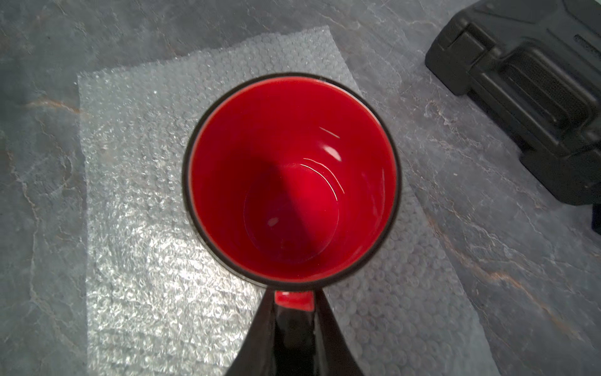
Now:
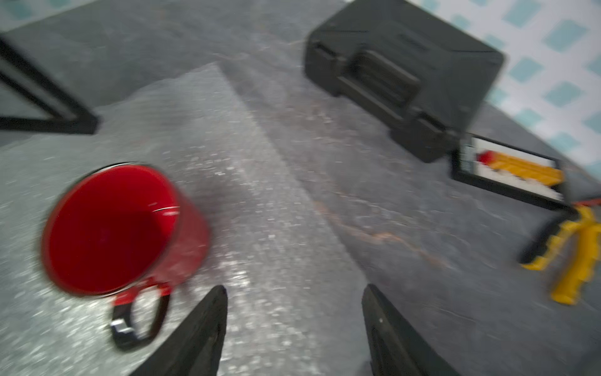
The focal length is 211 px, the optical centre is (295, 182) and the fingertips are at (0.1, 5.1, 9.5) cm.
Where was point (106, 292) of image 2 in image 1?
[245, 271]
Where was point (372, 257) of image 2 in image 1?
[485, 298]
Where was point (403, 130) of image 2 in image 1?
[555, 158]
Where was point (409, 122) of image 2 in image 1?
[572, 150]
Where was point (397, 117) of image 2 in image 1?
[552, 140]
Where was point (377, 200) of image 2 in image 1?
[498, 232]
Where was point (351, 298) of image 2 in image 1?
[460, 341]
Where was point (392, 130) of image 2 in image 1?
[522, 153]
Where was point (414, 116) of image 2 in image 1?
[586, 145]
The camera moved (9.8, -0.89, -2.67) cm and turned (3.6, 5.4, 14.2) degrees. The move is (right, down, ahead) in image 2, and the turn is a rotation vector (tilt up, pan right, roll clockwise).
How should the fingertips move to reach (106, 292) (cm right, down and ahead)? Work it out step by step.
Match in image 1: (245, 271)
Lens distortion: small
Without the rotation = (245, 271) rotated by (-3.6, -5.4, -14.2) degrees = (248, 302)
Parallax in x = 248 - 106 = 142 px
Pixels from centre = 248 - 295 = -47 px
Depth = (focal length * move right - pixels from centre * move ahead) / parallax = (211 * 9.8 - (-47) * (-2.67)) / 142 = (2067.8 - 125.49) / 142 = 1942.31 / 142 = 13.7 cm
Right of the camera: about -12.4 cm
Down from the camera: about 6.7 cm
From the fingertips = (right, down, depth) - fingertips = (-12.4, 6.7, 13.7) - (0.1, 5.1, 9.5) = (-12.5, 1.6, 4.2) cm
Between the fingers? no
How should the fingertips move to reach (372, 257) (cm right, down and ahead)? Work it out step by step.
Match in image 1: (485, 298)
Lens distortion: small
Without the rotation = (485, 298) rotated by (-3.6, -5.4, -14.2) degrees = (479, 259)
Parallax in x = 479 - 372 = 107 px
Pixels from centre = 479 - 295 = 184 px
Depth = (focal length * move right - pixels from centre * move ahead) / parallax = (211 * 9.8 - 184 * (-2.67)) / 107 = (2067.8 - (-491.28)) / 107 = 2559.08 / 107 = 23.9 cm
Right of the camera: about 8.7 cm
Down from the camera: about 7.9 cm
From the fingertips = (right, down, depth) - fingertips = (8.7, 7.9, 23.9) - (0.1, 5.1, 9.5) = (8.6, 2.8, 14.4) cm
Between the fingers? no
